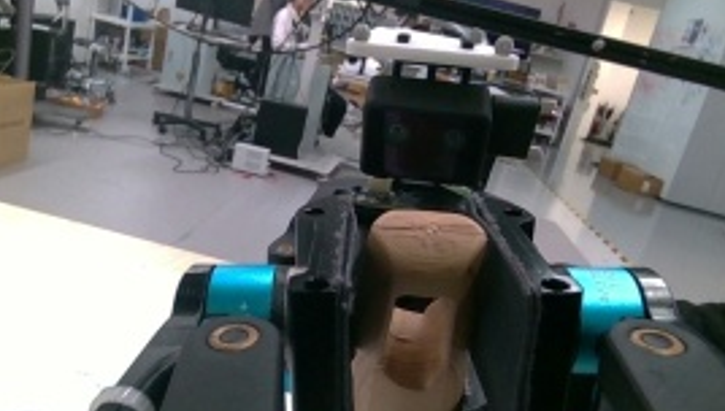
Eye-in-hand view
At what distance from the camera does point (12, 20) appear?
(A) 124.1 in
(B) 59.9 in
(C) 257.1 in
A
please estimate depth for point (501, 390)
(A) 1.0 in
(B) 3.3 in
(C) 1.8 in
B
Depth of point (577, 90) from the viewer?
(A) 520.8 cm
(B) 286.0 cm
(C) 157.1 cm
A
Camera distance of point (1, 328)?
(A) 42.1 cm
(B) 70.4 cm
A
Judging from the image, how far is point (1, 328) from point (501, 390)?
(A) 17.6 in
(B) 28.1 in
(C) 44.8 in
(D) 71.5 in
A
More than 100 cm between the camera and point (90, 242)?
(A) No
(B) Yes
A
